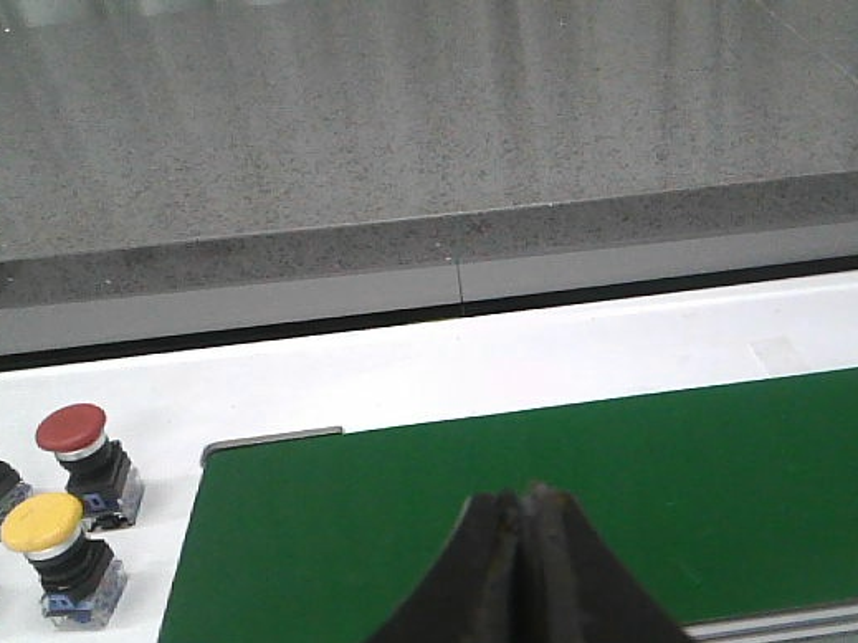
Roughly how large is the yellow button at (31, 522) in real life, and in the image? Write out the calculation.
Physical span ≈ 3.7 cm
Edges: (4, 522), (78, 522)
Apparent span = 78 - 4 = 74 px
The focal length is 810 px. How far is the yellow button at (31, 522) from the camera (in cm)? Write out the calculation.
Distance from the camera = focal length * physical span / apparent span = 810 * 3.7 / 74 = 40.5 cm
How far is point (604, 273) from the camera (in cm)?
65.7
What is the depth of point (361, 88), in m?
0.814
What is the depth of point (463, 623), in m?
0.080
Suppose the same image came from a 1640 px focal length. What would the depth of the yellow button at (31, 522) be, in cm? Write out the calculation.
Distance from the camera = focal length * physical span / apparent span = 1640 * 3.7 / 74 = 82.0 cm
